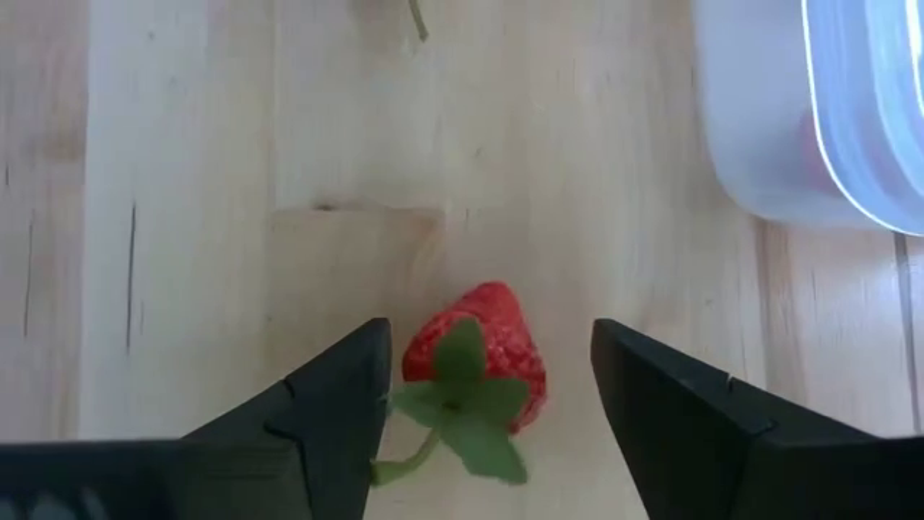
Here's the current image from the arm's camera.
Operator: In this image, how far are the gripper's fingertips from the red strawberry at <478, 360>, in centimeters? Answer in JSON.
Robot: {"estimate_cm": 1.3}
